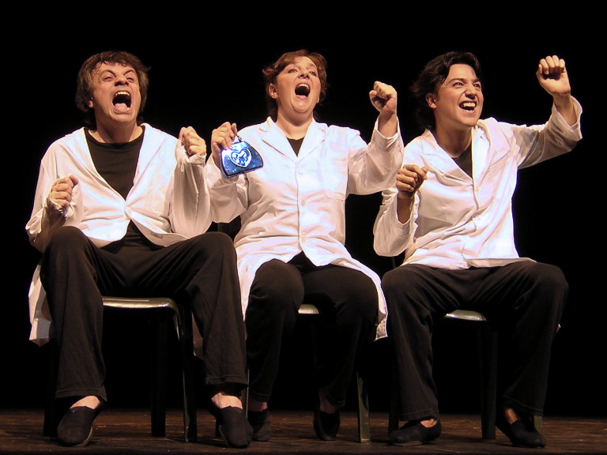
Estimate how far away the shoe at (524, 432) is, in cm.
329.0
